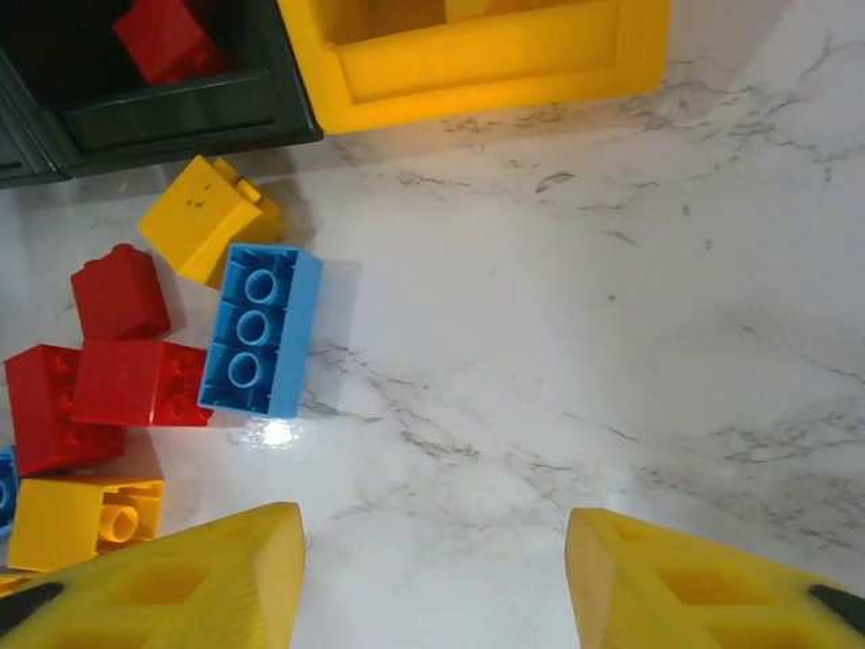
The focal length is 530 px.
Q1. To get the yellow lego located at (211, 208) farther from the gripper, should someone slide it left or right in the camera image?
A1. left

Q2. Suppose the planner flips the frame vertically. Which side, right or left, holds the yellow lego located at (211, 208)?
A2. left

